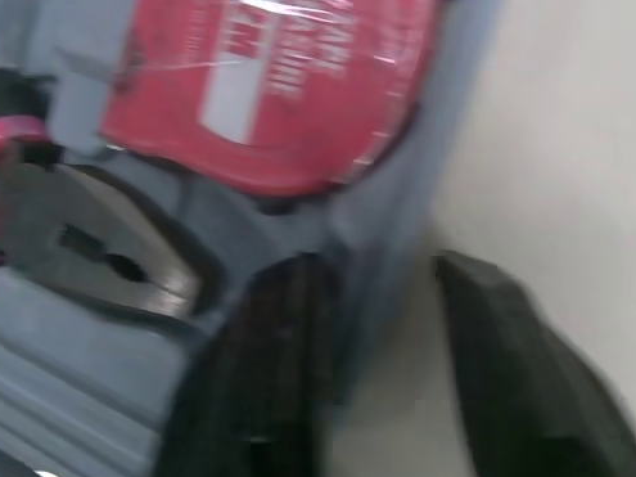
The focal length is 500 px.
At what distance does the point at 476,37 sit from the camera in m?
0.090

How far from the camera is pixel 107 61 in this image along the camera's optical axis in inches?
4.36

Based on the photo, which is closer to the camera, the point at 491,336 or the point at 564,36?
the point at 491,336

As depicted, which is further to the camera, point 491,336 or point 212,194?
point 212,194

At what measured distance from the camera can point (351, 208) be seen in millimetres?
97

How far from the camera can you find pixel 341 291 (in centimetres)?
9.8

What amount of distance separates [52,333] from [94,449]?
0.092 ft

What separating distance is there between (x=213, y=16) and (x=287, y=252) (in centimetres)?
4.7

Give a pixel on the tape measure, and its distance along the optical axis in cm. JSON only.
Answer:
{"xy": [270, 61], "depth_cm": 9.1}

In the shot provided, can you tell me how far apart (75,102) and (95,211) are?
2.6 cm

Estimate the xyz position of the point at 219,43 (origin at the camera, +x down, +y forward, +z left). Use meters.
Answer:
(-0.037, 0.094, 0.019)

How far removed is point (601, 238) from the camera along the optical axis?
0.325 ft

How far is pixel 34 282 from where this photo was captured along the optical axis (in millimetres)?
119

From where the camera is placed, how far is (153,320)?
112 mm

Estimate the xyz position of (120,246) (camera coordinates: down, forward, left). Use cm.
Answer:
(0.2, 10.9, 4.2)

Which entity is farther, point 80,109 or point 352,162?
point 80,109

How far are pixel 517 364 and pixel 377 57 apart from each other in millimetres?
53

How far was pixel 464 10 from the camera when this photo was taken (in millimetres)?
88
